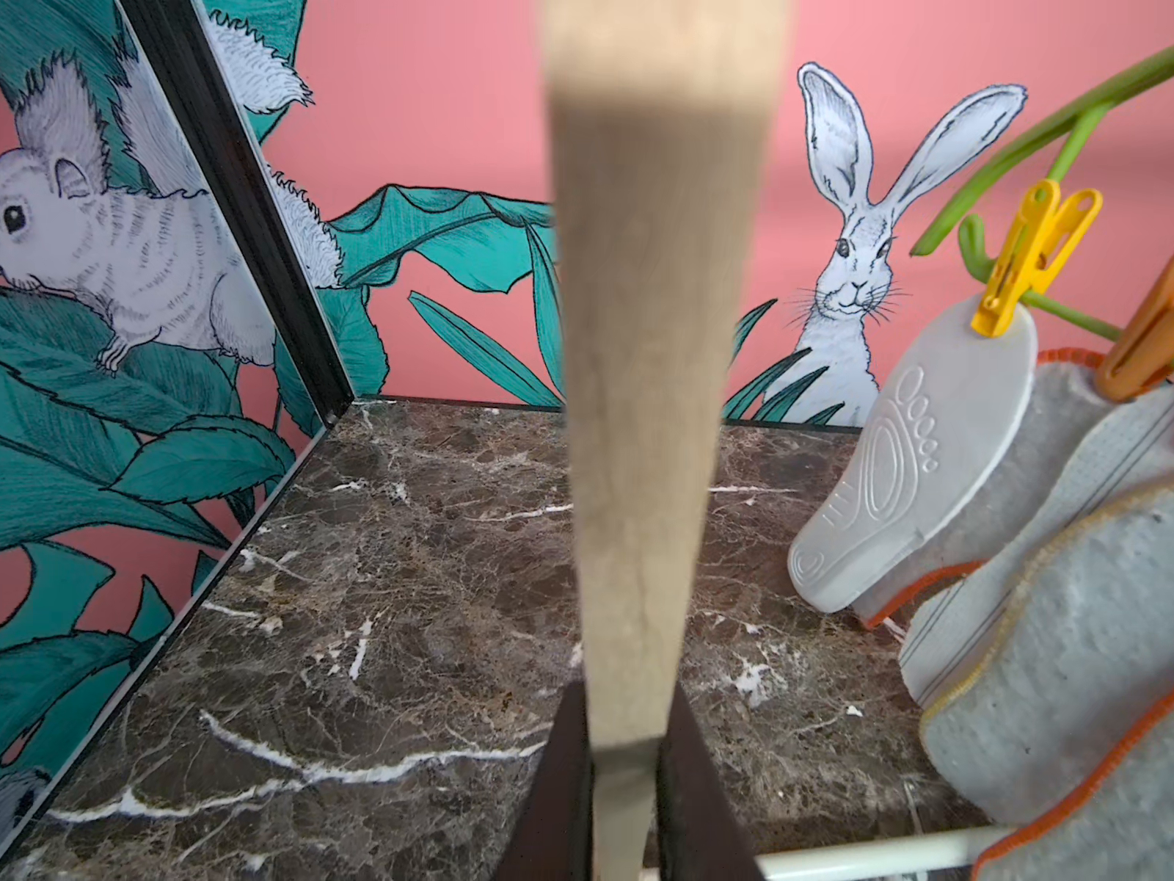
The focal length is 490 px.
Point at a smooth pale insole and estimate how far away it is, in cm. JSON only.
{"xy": [948, 411], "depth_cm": 22.2}
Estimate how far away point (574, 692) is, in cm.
8.8
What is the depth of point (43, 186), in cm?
29.6
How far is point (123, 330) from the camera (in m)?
0.35
